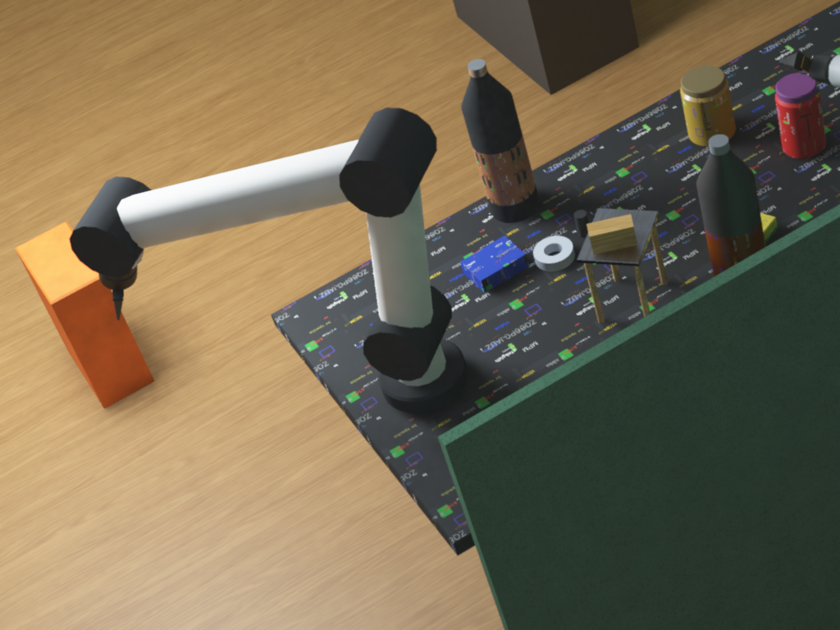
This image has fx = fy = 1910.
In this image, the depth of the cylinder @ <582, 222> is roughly 3.2 meters.
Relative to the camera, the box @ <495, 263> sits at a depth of 3.2 meters.
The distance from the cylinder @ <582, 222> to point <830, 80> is 0.5 meters.
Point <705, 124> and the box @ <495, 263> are 0.4 meters apart.
